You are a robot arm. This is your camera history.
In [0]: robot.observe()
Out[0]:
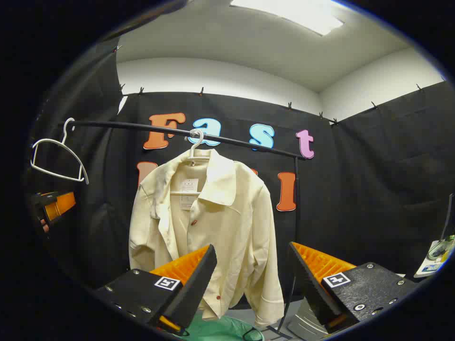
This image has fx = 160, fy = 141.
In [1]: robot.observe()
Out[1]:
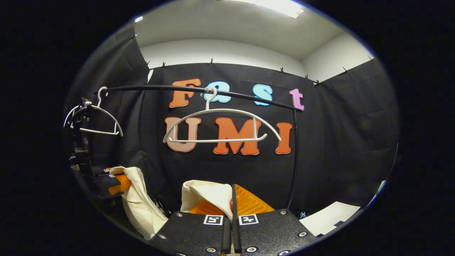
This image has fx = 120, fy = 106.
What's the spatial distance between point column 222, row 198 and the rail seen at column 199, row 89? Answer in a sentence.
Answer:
The distance separating point column 222, row 198 and the rail seen at column 199, row 89 is roughly 35.9 centimeters.
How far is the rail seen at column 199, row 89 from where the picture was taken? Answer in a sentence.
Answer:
From the viewpoint of this photo, the rail seen at column 199, row 89 is 35.4 centimeters away.
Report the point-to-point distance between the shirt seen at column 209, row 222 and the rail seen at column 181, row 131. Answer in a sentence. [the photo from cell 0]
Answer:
Measured in 3D, the distance from the shirt seen at column 209, row 222 to the rail seen at column 181, row 131 is 29.8 centimeters.
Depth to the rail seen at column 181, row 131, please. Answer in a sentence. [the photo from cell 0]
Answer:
The image puts the rail seen at column 181, row 131 at a depth of 42.4 centimeters.
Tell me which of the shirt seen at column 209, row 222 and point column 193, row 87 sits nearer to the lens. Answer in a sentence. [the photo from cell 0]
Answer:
Between the shirt seen at column 209, row 222 and point column 193, row 87, the one closer to the camera is the shirt seen at column 209, row 222.
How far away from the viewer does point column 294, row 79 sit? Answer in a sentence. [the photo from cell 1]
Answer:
Measured from the camera, point column 294, row 79 is 104.9 centimeters away.
